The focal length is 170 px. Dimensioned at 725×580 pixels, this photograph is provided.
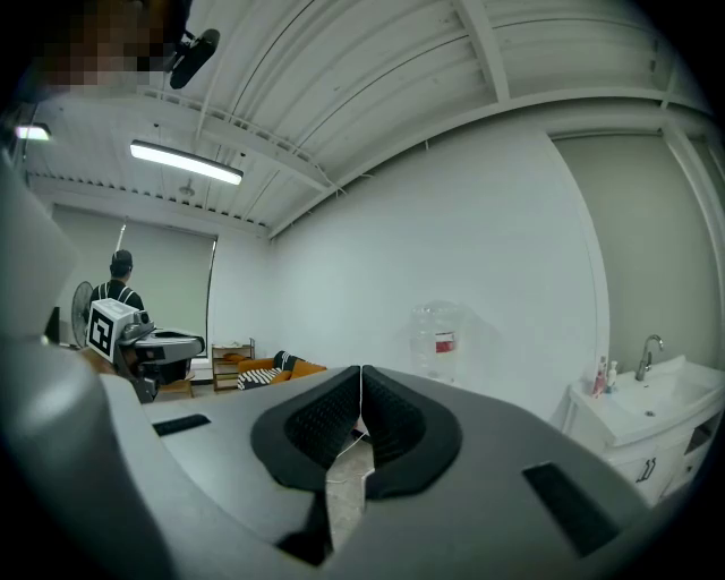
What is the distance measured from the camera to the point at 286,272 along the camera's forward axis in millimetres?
2497

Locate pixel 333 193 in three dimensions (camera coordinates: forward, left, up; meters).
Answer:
(2.003, 0.395, 1.192)

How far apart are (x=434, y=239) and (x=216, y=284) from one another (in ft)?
10.185

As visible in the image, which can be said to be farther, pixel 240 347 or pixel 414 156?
pixel 240 347

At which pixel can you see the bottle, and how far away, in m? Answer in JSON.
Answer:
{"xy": [440, 334], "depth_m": 0.796}

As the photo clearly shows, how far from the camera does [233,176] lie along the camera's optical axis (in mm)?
1195

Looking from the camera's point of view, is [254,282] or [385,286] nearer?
[385,286]

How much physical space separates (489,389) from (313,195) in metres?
2.597

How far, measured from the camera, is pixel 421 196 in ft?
4.066

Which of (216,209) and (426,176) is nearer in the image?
(426,176)

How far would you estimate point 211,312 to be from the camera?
2.150 m

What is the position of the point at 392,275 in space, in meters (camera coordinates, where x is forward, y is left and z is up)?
(1.339, -0.220, 0.087)

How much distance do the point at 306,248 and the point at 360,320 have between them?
1318 millimetres

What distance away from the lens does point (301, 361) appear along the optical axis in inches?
72.02

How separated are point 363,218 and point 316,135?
0.919 meters

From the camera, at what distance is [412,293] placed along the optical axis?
3.973 feet

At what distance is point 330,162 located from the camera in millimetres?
1602

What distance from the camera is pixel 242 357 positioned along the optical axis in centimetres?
229.6
